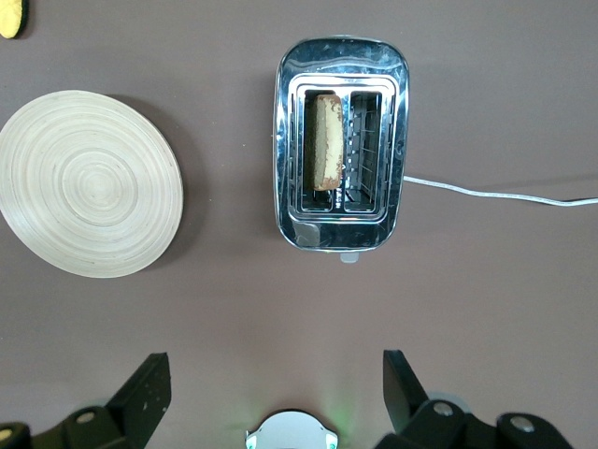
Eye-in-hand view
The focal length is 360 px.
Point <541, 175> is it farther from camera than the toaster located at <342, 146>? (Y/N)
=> Y.
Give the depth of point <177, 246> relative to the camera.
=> 642 mm.
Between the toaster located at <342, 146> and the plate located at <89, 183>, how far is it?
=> 455 mm.
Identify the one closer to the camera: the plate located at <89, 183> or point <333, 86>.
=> Point <333, 86>.
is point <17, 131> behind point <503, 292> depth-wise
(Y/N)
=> N.
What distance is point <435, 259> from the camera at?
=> 647 mm.
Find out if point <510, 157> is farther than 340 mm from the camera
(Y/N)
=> Y.
